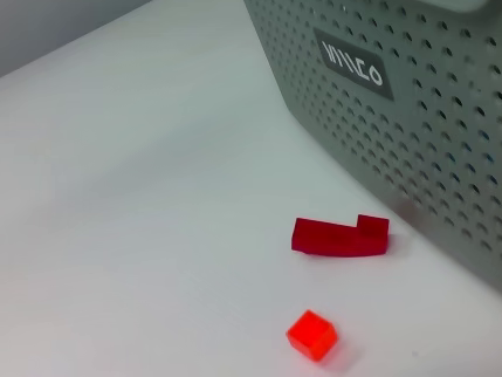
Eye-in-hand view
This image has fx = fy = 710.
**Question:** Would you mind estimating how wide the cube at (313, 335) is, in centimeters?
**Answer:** 1.9 cm or so.

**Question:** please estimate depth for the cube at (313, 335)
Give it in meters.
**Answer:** Depth: 0.310 m.

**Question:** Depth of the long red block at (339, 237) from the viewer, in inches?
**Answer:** 14.0 in, roughly.

